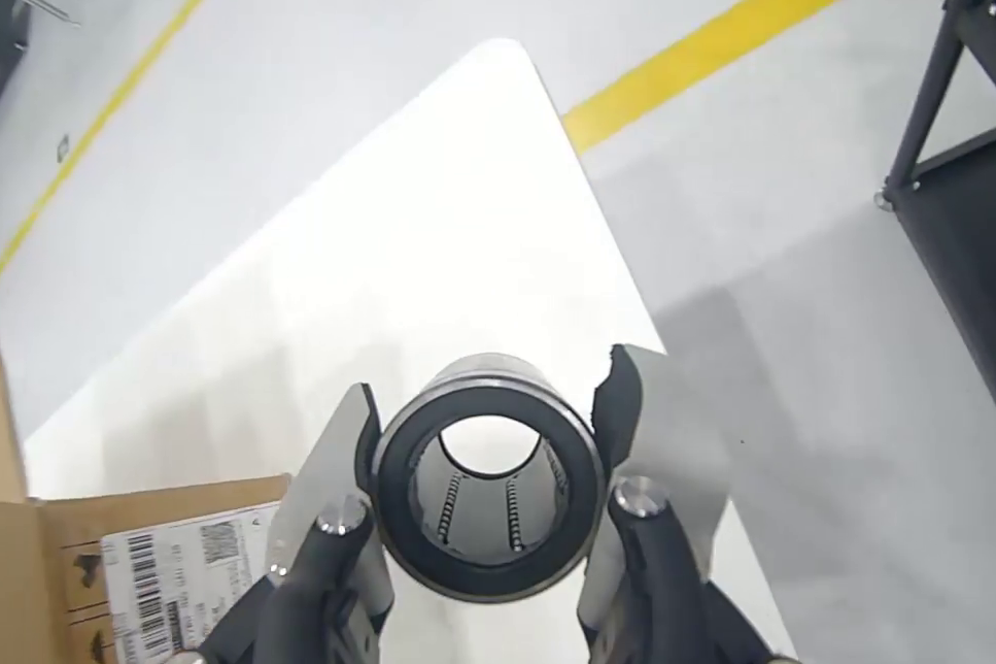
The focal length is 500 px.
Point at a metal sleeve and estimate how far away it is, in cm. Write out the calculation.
Position in the image: (489, 577)
Edge pixels: (408, 403), (567, 575)
Span in the image = sqrt((567 - 408)^2 + (575 - 403)^2) = 234 px
Actual span: about 4.9 cm
Depth = focal length * actual span / span in the image = 500 * 4.9 / 234 = 10.5 cm
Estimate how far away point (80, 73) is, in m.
2.332
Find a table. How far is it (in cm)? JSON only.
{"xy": [437, 206], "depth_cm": 32.3}
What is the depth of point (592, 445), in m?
0.097
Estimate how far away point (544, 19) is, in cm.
100.6
